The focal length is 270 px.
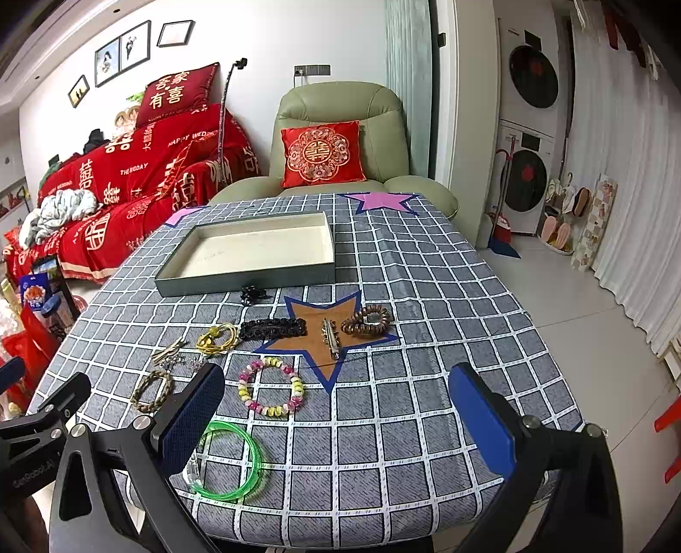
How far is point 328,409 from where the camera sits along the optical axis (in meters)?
0.227

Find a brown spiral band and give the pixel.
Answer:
(367, 319)

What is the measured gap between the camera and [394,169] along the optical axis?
1.344m

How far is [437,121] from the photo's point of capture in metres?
1.273

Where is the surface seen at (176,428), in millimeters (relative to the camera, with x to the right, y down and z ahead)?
(-52, 47, 61)

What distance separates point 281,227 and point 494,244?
157.8 cm

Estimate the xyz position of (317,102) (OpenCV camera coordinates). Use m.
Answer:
(-0.124, -1.004, 1.289)

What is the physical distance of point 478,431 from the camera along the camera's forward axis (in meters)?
0.072

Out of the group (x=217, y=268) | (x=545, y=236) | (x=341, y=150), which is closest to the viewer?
(x=217, y=268)

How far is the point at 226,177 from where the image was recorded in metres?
1.260

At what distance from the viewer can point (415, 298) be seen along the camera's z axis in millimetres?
357

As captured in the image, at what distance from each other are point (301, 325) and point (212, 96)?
6.641 ft

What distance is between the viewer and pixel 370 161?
4.263 feet

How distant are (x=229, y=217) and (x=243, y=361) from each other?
468mm

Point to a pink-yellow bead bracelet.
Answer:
(272, 386)

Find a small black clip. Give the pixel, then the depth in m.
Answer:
(252, 293), 0.356 m

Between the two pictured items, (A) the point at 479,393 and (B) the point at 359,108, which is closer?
(A) the point at 479,393

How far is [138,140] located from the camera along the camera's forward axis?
1.361m

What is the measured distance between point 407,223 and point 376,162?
0.876 metres

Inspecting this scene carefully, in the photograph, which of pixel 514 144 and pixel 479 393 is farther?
pixel 514 144

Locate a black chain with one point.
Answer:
[273,329]

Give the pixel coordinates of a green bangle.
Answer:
(227, 459)

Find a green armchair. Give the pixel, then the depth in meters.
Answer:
[342,103], 1.283 meters
